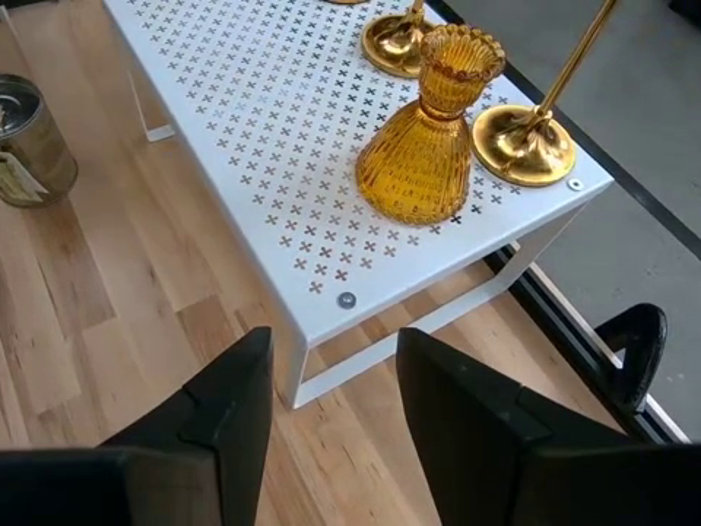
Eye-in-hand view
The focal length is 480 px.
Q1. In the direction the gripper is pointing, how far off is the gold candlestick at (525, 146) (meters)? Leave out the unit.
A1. 0.205

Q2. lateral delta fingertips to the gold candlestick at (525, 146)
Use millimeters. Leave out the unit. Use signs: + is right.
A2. +128

